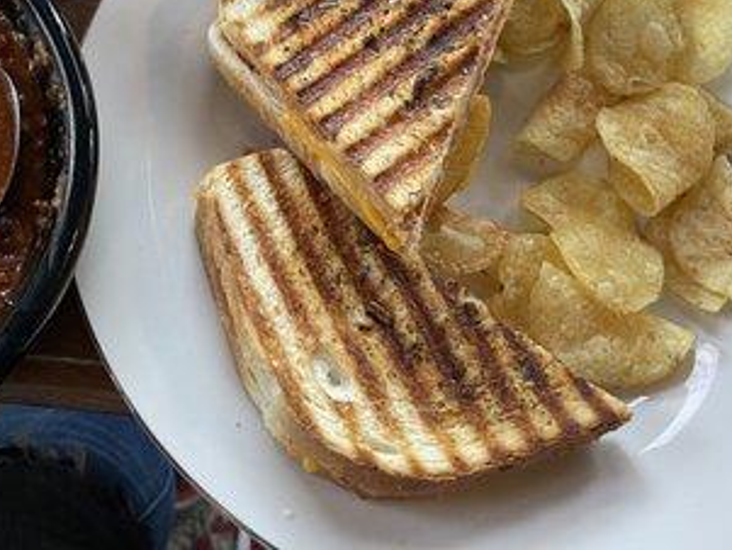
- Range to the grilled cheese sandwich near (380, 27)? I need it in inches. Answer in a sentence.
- Along the camera's viewing axis, the grilled cheese sandwich near (380, 27) is 20.9 inches out.
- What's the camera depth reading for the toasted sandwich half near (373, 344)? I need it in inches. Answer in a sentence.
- The range from the camera to the toasted sandwich half near (373, 344) is 19.9 inches.
